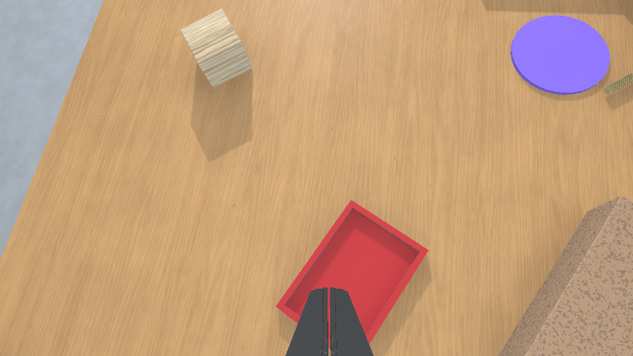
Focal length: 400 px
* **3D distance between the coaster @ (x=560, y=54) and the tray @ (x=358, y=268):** 30.1 centimetres
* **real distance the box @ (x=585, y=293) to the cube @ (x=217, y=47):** 38.0 centimetres
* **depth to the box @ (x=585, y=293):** 29.3 centimetres
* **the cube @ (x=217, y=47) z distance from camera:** 39.9 centimetres
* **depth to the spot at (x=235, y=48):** 40.6 centimetres
